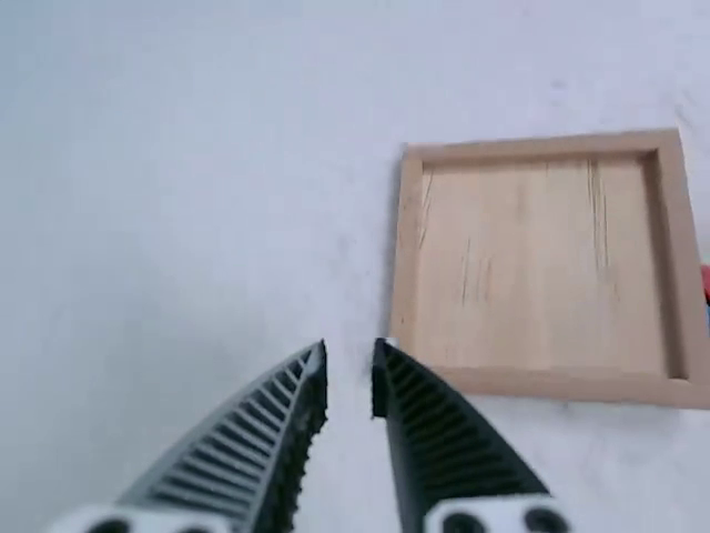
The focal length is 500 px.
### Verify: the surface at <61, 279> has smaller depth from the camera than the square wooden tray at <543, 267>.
no

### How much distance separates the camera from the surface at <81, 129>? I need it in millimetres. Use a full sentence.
In camera coordinates, the surface at <81, 129> has a depth of 305 mm.

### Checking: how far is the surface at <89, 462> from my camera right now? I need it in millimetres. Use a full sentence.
The z-distance from the camera to the surface at <89, 462> is 235 mm.

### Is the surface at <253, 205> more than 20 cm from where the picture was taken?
yes

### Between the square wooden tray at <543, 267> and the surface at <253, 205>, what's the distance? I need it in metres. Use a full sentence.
The segment joining the square wooden tray at <543, 267> and the surface at <253, 205> has a length of 0.144 m.

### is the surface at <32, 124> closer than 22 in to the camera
yes

